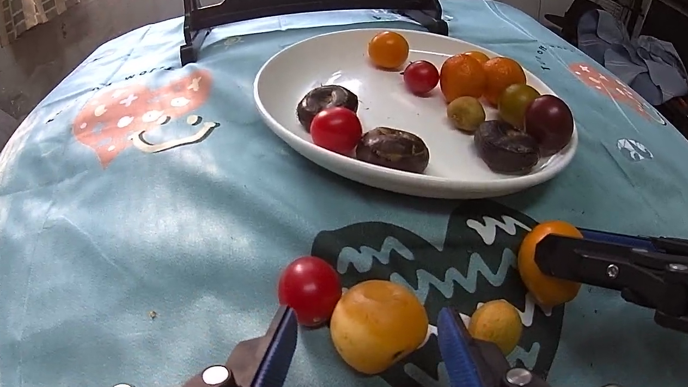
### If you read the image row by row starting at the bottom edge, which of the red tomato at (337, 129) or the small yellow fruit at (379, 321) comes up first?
The small yellow fruit.

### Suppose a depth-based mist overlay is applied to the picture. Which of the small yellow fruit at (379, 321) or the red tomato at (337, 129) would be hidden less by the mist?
The small yellow fruit.

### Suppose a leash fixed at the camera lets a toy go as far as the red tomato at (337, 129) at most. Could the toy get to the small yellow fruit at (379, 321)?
Yes.

